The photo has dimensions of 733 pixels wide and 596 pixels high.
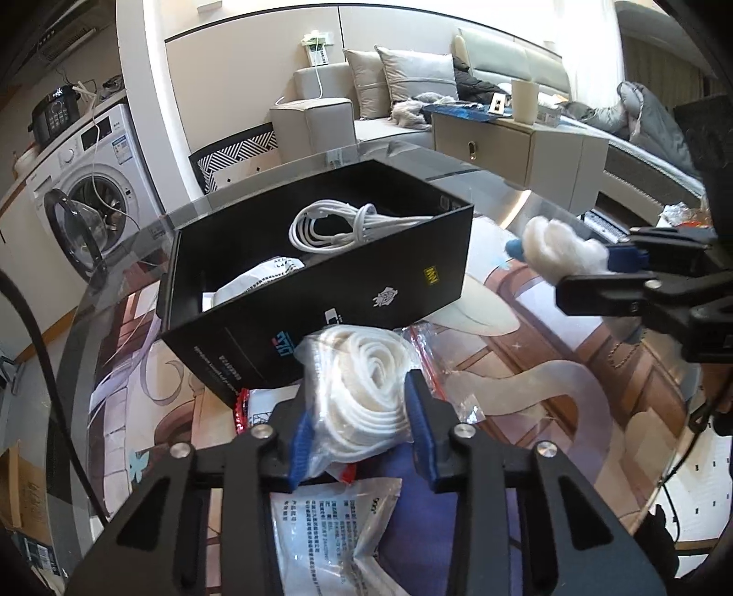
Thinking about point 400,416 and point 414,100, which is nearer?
point 400,416

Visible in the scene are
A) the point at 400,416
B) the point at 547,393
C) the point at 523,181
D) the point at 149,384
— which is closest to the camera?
the point at 400,416

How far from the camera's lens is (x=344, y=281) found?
5.33 inches

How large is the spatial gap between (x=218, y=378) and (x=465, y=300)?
17.1 cm

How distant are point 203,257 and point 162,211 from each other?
112.4cm

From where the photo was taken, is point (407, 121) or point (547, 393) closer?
point (547, 393)

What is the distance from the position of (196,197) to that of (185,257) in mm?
1313

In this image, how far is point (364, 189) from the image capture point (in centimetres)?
23.2

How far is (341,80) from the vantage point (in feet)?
4.033

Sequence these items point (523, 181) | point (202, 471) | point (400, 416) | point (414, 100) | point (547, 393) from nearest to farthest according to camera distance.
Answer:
point (202, 471) → point (400, 416) → point (547, 393) → point (523, 181) → point (414, 100)

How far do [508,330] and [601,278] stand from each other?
8.8cm

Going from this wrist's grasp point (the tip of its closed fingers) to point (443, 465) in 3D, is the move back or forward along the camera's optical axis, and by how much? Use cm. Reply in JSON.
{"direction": "back", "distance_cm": 6.2}

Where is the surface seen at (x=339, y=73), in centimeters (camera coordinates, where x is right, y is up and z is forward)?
(-14.4, 132.1, 119.9)

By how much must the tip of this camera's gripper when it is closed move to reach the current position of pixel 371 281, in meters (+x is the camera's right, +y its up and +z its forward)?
(0.003, 0.047, 0.014)

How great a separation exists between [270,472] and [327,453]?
0.035 meters

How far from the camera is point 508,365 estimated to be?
15.5 cm

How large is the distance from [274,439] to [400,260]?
10.5cm

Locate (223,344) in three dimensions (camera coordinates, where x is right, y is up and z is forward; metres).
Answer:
(-0.067, -0.019, 0.121)

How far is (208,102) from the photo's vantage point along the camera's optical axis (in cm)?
109.4

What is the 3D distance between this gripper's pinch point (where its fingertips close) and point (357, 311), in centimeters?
3.8

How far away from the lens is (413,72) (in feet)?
3.534

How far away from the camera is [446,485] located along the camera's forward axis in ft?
0.214

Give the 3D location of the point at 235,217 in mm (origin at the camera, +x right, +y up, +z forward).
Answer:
(-100, 67, 194)

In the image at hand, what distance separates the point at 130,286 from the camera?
0.272 metres

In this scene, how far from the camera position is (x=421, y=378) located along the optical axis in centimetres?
11.1

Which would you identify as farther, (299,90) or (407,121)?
(299,90)

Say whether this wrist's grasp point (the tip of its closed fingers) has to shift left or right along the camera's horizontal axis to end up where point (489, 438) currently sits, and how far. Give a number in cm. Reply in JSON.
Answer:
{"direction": "right", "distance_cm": 3.8}
